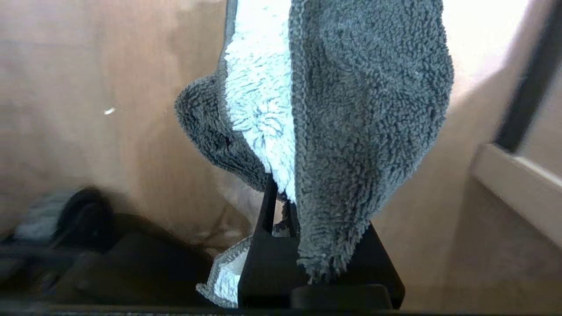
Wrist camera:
(1) Does pixel (531, 247) sit beyond the 9 in mark from the camera? Yes or no?
Solution: yes
(2) How much further from the camera does pixel (36, 180) appear to be than pixel (532, 183)?
Solution: 4.9 in
(3) distance camera the pale baseboard at (513, 188)
Solution: 15.5 in
(4) What is the depth value of pixel (438, 304)?
Solution: 24.1 in
